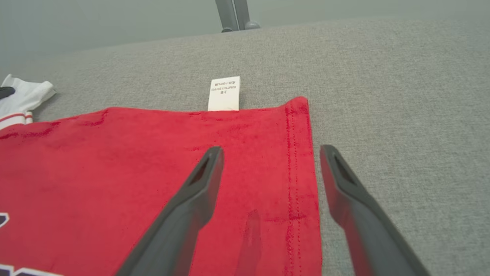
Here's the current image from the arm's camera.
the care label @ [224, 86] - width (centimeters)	2.7
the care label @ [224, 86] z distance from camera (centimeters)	22.2
